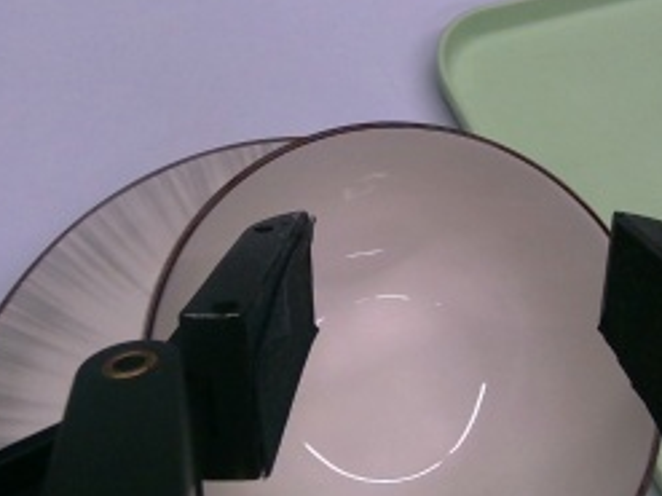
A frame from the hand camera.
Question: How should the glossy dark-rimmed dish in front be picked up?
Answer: Grip it gently but firmly by the rim and keep it level, as it may be slippery and breakable.

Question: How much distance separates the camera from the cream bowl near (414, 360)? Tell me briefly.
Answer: It's about 18.8 centimetres away.

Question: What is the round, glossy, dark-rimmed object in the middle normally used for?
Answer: Holding or serving food

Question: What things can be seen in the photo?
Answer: A bowl, a ribbed dish, a green tray and black gripper jaws

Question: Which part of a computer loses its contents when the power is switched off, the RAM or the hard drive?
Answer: The RAM

